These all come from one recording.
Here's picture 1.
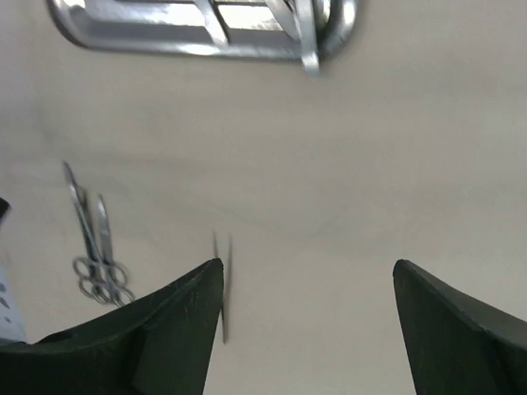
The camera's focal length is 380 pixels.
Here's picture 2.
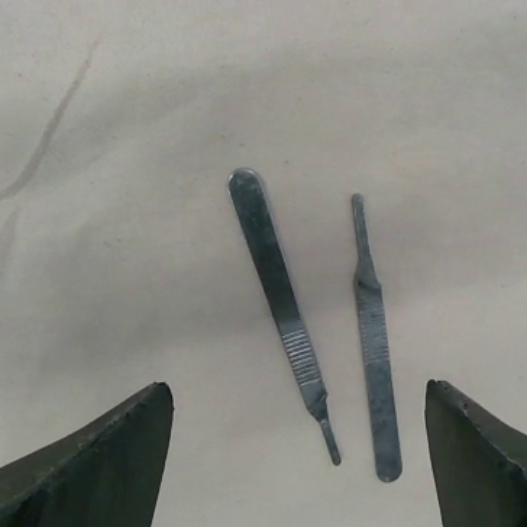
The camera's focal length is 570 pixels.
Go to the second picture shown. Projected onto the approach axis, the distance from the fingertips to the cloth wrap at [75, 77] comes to 7 cm.
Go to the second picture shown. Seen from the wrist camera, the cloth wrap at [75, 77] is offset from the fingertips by 6 cm left.
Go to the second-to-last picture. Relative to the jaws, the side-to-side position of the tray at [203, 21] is 8 cm left.
